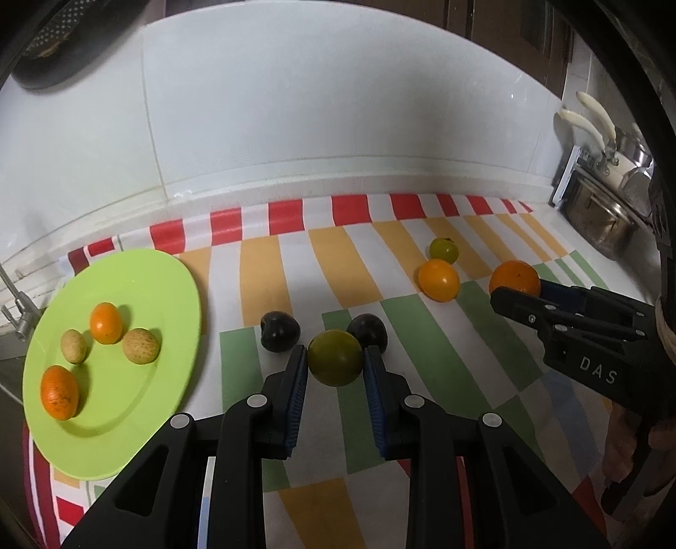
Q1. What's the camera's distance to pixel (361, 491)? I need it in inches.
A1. It's roughly 4.3 in from the lens.

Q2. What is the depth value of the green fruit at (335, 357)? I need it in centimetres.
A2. Somewhere near 11.2 cm.

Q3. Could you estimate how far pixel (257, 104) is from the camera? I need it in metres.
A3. 0.198 m.

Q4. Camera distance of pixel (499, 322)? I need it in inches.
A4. Its depth is about 7.7 in.

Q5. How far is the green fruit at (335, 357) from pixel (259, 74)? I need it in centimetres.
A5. Looks like 25.0 cm.

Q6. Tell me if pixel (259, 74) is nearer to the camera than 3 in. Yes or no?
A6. No.

